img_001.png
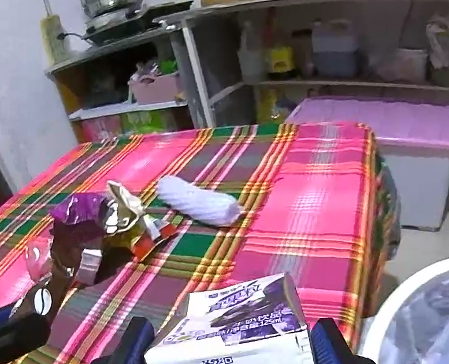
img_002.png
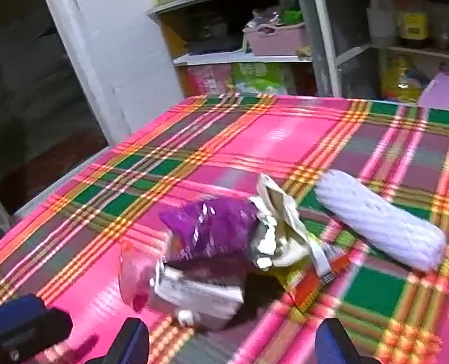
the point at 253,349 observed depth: 19.6 cm
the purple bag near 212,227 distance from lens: 18.4 cm
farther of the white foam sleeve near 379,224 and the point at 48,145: the point at 48,145
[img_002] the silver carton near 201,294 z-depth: 19.0 cm
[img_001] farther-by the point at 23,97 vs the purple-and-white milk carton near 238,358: 124.9 cm
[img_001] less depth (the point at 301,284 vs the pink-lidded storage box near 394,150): the point at 301,284
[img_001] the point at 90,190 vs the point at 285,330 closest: the point at 285,330
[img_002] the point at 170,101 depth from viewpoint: 152.2 cm
